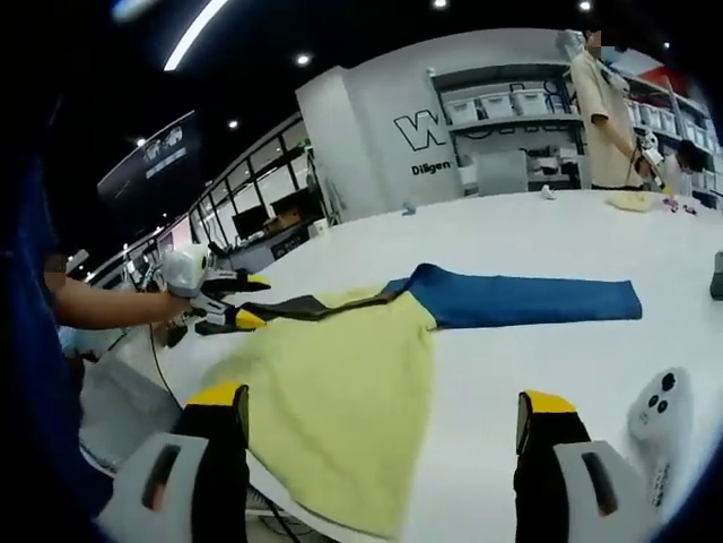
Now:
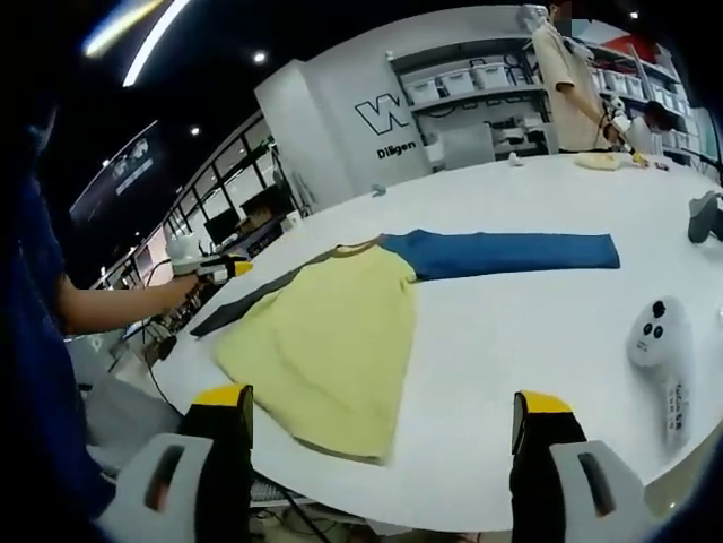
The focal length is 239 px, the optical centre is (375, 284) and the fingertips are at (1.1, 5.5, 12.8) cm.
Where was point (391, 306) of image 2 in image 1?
[405, 359]
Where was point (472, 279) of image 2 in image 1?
[495, 330]
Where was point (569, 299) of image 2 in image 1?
[585, 358]
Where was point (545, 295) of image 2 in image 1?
[561, 352]
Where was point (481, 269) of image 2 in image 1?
[506, 319]
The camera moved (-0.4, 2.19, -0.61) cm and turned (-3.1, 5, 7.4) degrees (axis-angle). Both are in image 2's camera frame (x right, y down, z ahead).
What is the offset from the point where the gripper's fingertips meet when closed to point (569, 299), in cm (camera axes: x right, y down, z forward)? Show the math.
Same point in image 1: (585, 358)
Lens distortion: too large to triangulate
Estimated depth ≈ 19.4 cm
Right of the camera ≈ 20.9 cm
Down from the camera ≈ 1.6 cm
From the fingertips = (right, down, depth) - fingertips = (20.9, 1.6, 19.4) - (1.1, 5.5, 12.8) = (19.8, -3.9, 6.6) cm
Between the fingers? no
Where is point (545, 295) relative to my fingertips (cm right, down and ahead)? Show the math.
Same point in image 1: (561, 352)
Lens distortion: too large to triangulate
Estimated depth ≈ 21.6 cm
Right of the camera ≈ 18.8 cm
Down from the camera ≈ 1.3 cm
From the fingertips = (right, down, depth) - fingertips = (18.8, 1.3, 21.6) - (1.1, 5.5, 12.8) = (17.7, -4.2, 8.8) cm
Between the fingers? no
